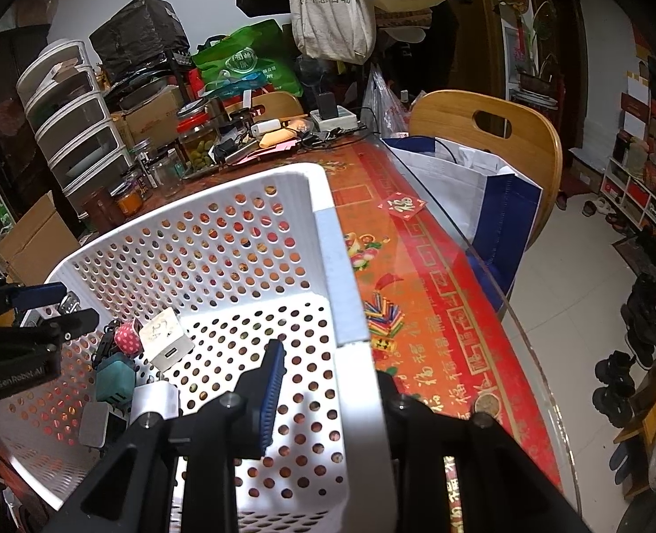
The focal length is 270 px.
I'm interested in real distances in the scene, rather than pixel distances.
The Euclidean distance from the spot at pixel (x=322, y=428) to the spot at pixel (x=450, y=285) measures 0.171 m.
The Euclidean distance from the spot at pixel (x=216, y=180) to the spot at pixel (x=505, y=323) measures 0.591 m.
The Euclidean distance from the spot at pixel (x=431, y=67) to the spot at pixel (x=215, y=193) measures 0.982 m.
The spot at pixel (x=128, y=358) sits 0.213 m from the camera.
In camera coordinates, the spot at pixel (x=431, y=67) has a depth of 0.737 m.
From where the picture was taken, the spot at pixel (x=215, y=193) is about 0.182 m away.
